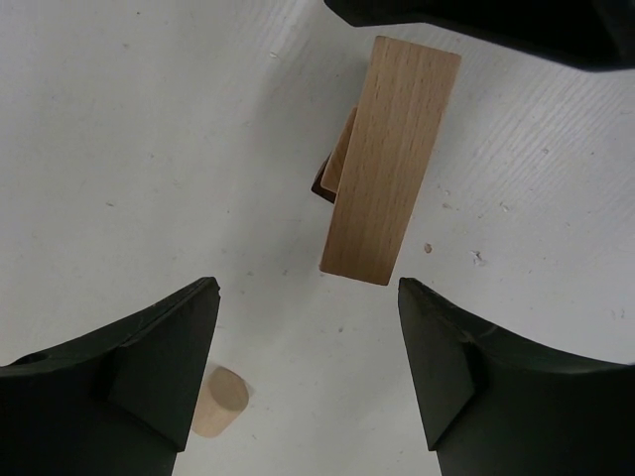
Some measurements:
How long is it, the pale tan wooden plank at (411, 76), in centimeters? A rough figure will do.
7
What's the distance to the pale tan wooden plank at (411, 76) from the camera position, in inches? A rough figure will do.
4
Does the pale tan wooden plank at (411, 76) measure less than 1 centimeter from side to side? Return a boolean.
false
